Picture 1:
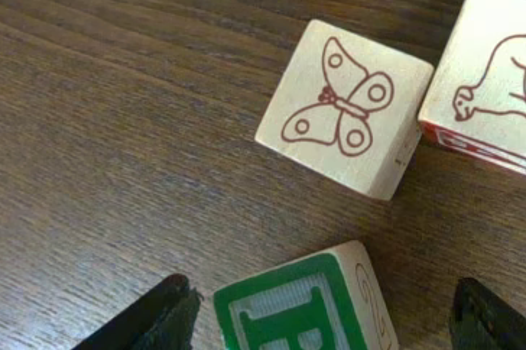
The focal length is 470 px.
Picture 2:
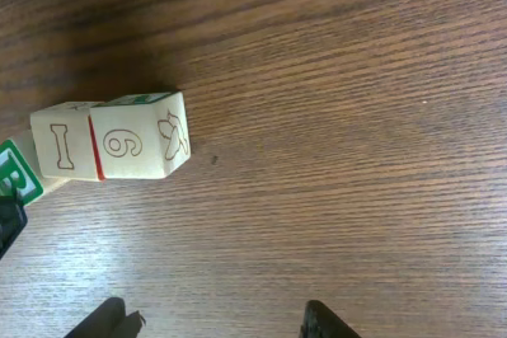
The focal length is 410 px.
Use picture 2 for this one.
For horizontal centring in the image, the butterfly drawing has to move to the right.
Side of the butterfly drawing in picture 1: right.
